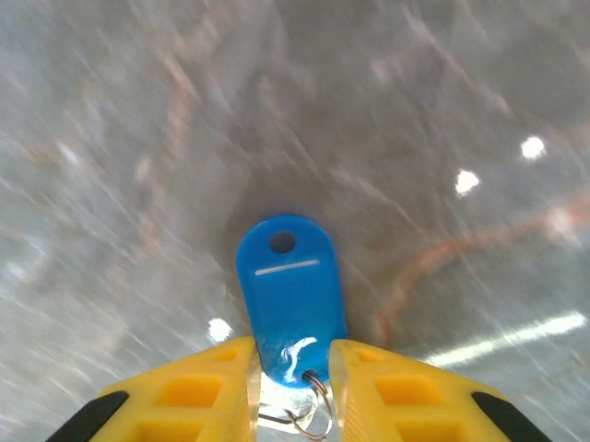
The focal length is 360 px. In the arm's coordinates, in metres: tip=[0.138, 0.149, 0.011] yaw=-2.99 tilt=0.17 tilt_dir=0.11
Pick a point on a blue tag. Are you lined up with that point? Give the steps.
Blue tag: at (286, 260)
Where the gripper would land: (300, 353)
Error right in the image ≈ -0.003 m
Error up in the image ≈ 0.030 m
Image right, in the arm's axes = (cos(yaw), sin(yaw)) = (cos(-2.99), sin(-2.99)) = (-0.989, -0.151)
Image up, in the arm's axes = (-sin(yaw), cos(yaw)) = (0.151, -0.989)
Move = error right × image right + error up × image up = -0.003 × (-0.989, -0.151) + 0.030 × (0.151, -0.989) = (0.007, -0.029) m
Target = tip + move = (0.138, 0.149) + (0.007, -0.029) = (0.145, 0.120) m
Distance to move = √(0.007² + (-0.029)²) = 0.030 m
Lined up (within 0.02 m)? 0.030 ≥ 0.02, so no
